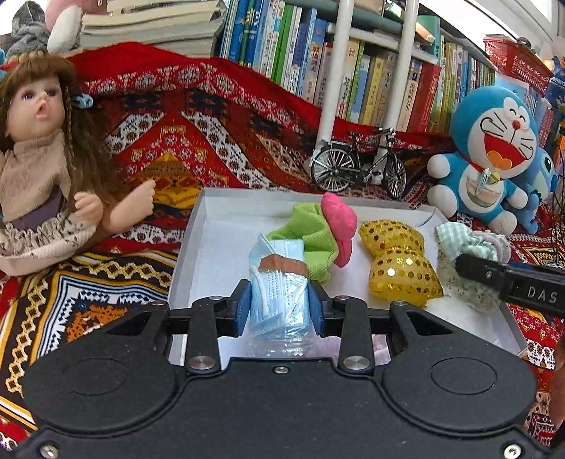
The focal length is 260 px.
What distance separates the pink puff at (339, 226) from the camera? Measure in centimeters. 20.5
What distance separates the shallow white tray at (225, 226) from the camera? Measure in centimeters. 27.1
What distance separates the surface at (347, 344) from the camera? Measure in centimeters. 6.8
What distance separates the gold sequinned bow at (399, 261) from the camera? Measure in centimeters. 21.2
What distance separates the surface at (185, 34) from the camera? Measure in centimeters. 23.8
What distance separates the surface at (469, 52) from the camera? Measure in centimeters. 34.9
